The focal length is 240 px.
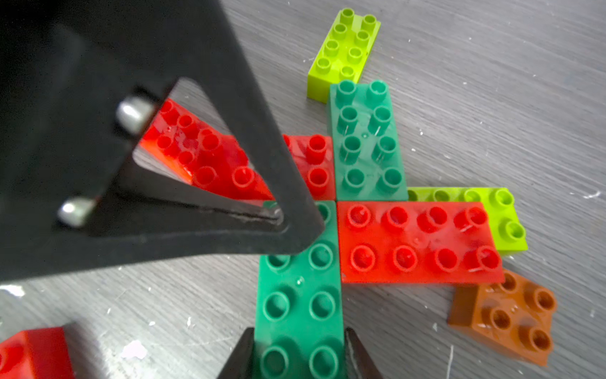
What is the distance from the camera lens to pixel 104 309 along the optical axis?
12.1 cm

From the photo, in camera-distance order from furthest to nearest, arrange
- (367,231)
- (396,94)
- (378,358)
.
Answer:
(396,94) → (367,231) → (378,358)

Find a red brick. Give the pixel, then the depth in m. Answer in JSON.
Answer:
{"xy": [19, 372], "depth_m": 0.095}

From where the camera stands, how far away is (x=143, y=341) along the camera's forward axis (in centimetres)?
11.5

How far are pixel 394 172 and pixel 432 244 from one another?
0.032 m

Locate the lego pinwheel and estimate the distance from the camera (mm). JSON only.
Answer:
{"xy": [343, 207], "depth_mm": 101}

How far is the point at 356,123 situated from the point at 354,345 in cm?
8.8

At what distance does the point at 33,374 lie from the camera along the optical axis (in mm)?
96

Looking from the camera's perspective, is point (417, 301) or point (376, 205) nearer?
point (376, 205)

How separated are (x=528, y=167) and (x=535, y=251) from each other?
0.051 meters

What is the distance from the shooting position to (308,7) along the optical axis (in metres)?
0.214

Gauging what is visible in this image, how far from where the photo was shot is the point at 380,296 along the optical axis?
12.3 centimetres

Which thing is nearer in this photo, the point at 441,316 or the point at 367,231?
the point at 367,231

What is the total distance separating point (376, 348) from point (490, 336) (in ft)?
0.201

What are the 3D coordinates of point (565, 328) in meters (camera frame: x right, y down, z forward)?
(0.131, 0.065, 0.118)

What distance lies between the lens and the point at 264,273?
0.090 meters

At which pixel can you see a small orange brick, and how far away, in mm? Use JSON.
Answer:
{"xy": [504, 316], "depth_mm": 102}

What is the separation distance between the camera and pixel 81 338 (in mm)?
116

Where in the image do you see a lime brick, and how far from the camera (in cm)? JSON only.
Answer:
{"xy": [504, 214], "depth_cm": 11.9}

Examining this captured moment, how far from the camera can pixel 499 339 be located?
3.94 inches

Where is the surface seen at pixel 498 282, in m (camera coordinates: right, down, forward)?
(0.075, 0.033, 0.091)
